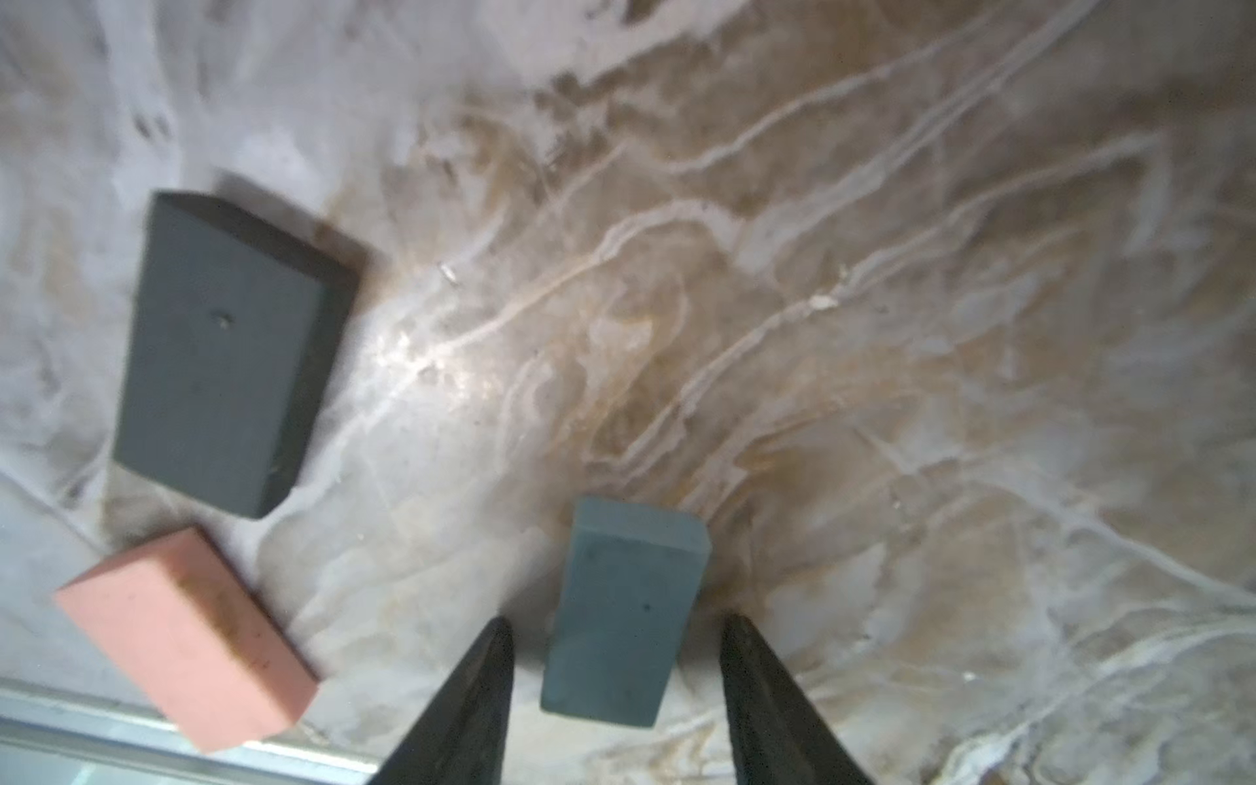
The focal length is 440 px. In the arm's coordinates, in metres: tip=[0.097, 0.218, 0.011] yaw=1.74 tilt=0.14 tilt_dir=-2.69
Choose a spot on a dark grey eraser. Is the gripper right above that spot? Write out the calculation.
Dark grey eraser: at (216, 354)
Where the gripper would land: (622, 642)
Gap right in the image ≈ -0.062 m
Gap up in the image ≈ 0.061 m
Image right, in the arm's axes = (cos(yaw), sin(yaw)) = (cos(1.74), sin(1.74)) = (-0.168, 0.986)
Image up, in the arm's axes = (-sin(yaw), cos(yaw)) = (-0.986, -0.168)
Move = gap right * image right + gap up * image up = -0.062 * (-0.168, 0.986) + 0.061 * (-0.986, -0.168) = (-0.050, -0.071) m
Goal = tip + move = (0.097, 0.218) + (-0.050, -0.071) = (0.047, 0.147) m
Length of the move = sqrt((-0.050)^2 + (-0.071)^2) = 0.087 m
Lined up (within 0.02 m)? 0.087 >= 0.02, so no
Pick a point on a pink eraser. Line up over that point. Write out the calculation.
Pink eraser: at (186, 640)
Where the gripper would land: (622, 642)
Gap right in the image ≈ -0.084 m
Gap up in the image ≈ 0.008 m
Image right, in the arm's axes = (cos(yaw), sin(yaw)) = (cos(1.74), sin(1.74)) = (-0.168, 0.986)
Image up, in the arm's axes = (-sin(yaw), cos(yaw)) = (-0.986, -0.168)
Move = gap right * image right + gap up * image up = -0.084 * (-0.168, 0.986) + 0.008 * (-0.986, -0.168) = (0.006, -0.084) m
Goal = tip + move = (0.097, 0.218) + (0.006, -0.084) = (0.103, 0.134) m
Length of the move = sqrt(0.006^2 + (-0.084)^2) = 0.084 m
Lined up before the move (within 0.02 m)? 0.084 >= 0.02, so no
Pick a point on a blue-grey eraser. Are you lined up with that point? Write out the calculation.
Blue-grey eraser: at (625, 611)
Where the gripper would land: (622, 642)
Gap right in the image ≈ 0.001 m
Gap up in the image ≈ 0.016 m
Image right, in the arm's axes = (cos(yaw), sin(yaw)) = (cos(1.74), sin(1.74)) = (-0.168, 0.986)
Image up, in the arm's axes = (-sin(yaw), cos(yaw)) = (-0.986, -0.168)
Move = gap right * image right + gap up * image up = 0.001 * (-0.168, 0.986) + 0.016 * (-0.986, -0.168) = (-0.016, -0.002) m
Goal = tip + move = (0.097, 0.218) + (-0.016, -0.002) = (0.081, 0.216) m
Length of the move = sqrt((-0.016)^2 + (-0.002)^2) = 0.016 m
Lined up (within 0.02 m)? 0.016 < 0.02, so yes
